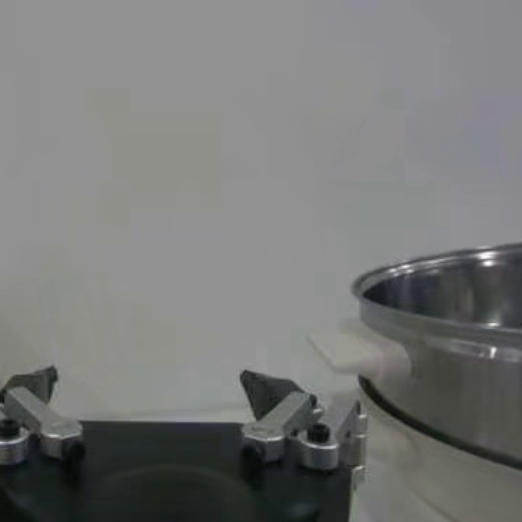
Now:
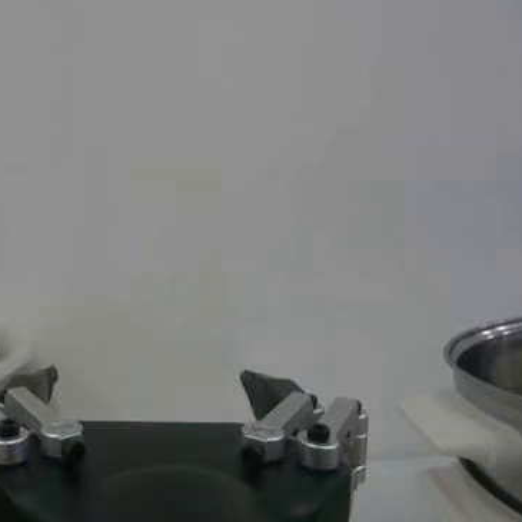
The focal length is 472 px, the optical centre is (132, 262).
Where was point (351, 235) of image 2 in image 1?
[281, 187]
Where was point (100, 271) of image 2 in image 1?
[35, 223]
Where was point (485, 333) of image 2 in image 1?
[391, 271]
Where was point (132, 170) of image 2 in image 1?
[66, 120]
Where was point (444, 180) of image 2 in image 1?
[368, 134]
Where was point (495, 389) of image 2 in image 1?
[387, 310]
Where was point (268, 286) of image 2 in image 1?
[201, 238]
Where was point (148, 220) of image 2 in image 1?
[83, 172]
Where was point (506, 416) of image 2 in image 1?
[396, 334]
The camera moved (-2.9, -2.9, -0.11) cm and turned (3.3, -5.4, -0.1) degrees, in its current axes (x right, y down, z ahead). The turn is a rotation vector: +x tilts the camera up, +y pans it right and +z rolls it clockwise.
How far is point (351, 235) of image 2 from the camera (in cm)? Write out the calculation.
In image 1: (281, 187)
Lens distortion: small
With the camera's turn undone = (281, 187) rotated by (-3.3, 5.4, 0.1) degrees = (330, 213)
Disparity in y = 213 - 235 = -22 px
Pixels from centre = 213 - 262 = -49 px
Depth = (focal length × move down - pixels from centre × move ahead) / disparity = (472 × (-2.9) - (-49) × (-0.11)) / (-22) = (-1368.8 - 5.39) / (-22) = -1374.19 / (-22) = 62.5 cm
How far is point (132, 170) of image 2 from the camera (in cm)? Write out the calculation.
In image 1: (66, 120)
Lens distortion: small
With the camera's turn undone = (66, 120) rotated by (-3.3, 5.4, 0.1) degrees = (112, 150)
Disparity in x = 112 - 132 = -20 px
Pixels from centre = 112 - 132 = -20 px
Depth = (focal length × move right - pixels from centre × move ahead) / disparity = (472 × (-2.9) - (-20) × (-0.11)) / (-20) = (-1368.8 - 2.2) / (-20) = -1371 / (-20) = 68.5 cm
